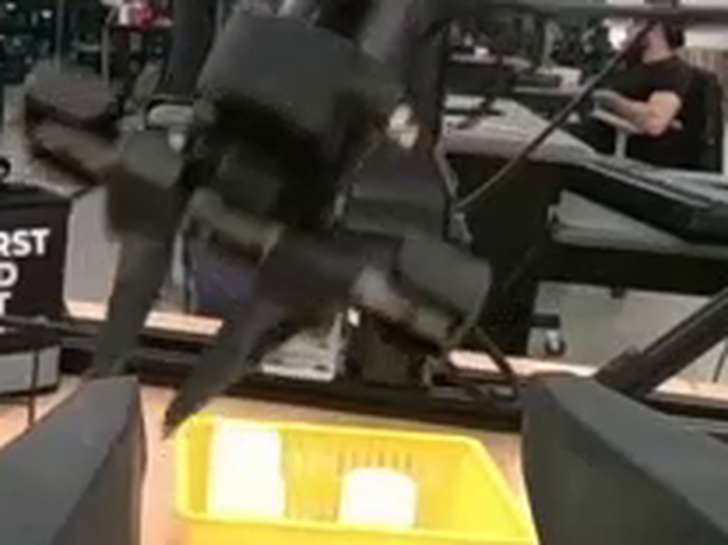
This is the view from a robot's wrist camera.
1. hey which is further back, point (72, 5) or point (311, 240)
point (72, 5)
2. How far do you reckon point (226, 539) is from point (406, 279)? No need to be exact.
152 millimeters
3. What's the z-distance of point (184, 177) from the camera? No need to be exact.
402 millimeters
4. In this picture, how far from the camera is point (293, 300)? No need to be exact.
394 millimeters
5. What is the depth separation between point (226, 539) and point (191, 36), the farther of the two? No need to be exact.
686 millimeters
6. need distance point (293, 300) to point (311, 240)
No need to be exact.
22 millimeters
